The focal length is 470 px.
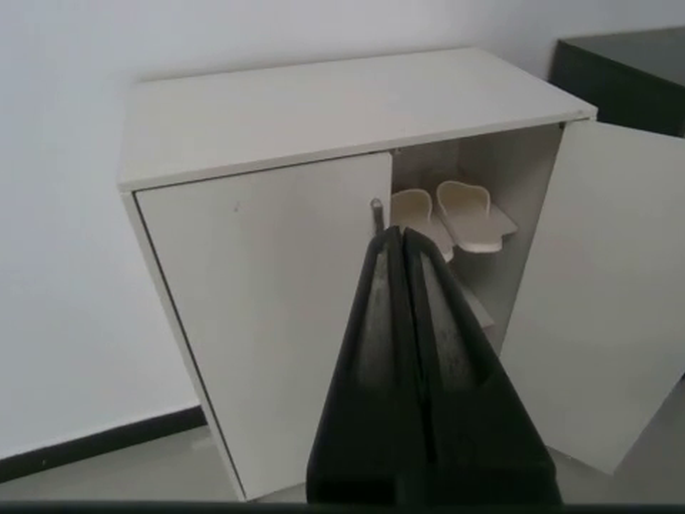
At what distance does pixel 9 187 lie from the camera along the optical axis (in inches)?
25.06

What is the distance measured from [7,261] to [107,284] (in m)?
0.134

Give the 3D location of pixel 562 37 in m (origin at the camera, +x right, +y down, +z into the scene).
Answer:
(0.358, -0.356, 0.739)

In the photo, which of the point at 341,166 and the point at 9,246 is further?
the point at 9,246

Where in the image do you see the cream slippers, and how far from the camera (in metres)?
(458, 214), 0.673 metres

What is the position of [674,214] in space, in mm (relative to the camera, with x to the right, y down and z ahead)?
(376, -48, 508)

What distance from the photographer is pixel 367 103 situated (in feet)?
1.667

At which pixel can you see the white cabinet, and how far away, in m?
(336, 106), 0.501 m

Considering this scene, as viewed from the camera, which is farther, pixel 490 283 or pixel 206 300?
pixel 490 283

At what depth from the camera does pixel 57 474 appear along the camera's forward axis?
3.135ft

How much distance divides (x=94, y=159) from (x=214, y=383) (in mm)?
348

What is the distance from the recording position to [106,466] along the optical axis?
964mm

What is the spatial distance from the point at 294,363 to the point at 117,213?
350 millimetres

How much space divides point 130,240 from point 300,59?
0.372 meters

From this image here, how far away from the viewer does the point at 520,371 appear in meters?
0.765

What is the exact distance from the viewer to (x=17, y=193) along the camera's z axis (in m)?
0.643

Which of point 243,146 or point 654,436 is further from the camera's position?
point 654,436

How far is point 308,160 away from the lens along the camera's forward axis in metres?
0.422

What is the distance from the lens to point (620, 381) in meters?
0.664
